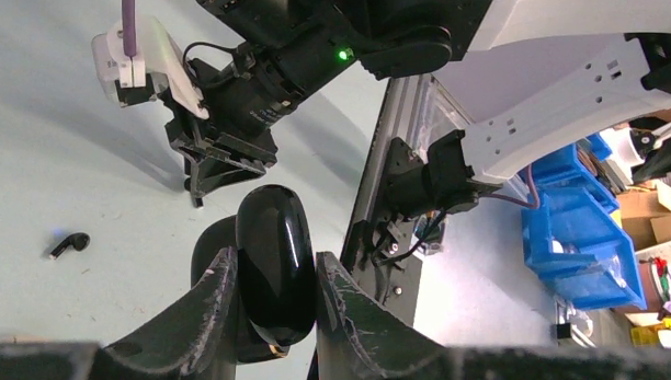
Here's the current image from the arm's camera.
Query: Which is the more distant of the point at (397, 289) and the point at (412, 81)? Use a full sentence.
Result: Between the point at (397, 289) and the point at (412, 81), the object deeper in the scene is the point at (412, 81).
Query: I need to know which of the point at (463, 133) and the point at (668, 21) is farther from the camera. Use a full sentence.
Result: Depth comparison of the point at (463, 133) and the point at (668, 21): the farther is the point at (463, 133).
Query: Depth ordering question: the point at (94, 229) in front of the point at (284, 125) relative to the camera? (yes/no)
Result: yes
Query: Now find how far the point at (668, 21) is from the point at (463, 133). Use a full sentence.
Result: Taking depth into account, the point at (463, 133) and the point at (668, 21) are 0.250 m apart.
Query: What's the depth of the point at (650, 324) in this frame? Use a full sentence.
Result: The z-distance from the camera to the point at (650, 324) is 3.431 m.
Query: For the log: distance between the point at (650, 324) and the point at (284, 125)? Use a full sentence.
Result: Between the point at (650, 324) and the point at (284, 125), the distance is 3.752 m.
